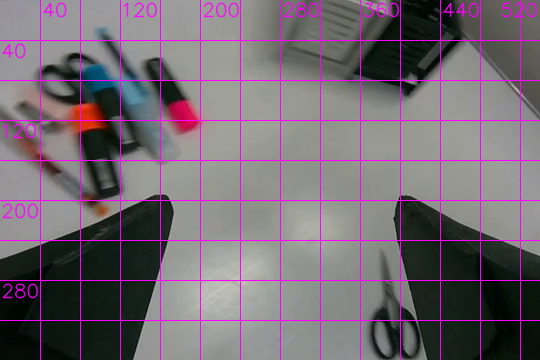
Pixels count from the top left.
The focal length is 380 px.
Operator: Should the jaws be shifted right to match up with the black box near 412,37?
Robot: Yes.
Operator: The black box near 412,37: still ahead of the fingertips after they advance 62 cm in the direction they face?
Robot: No.
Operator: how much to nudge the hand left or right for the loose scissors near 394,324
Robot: Right: 11.3 cm.
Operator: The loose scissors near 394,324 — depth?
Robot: About 40.5 cm.
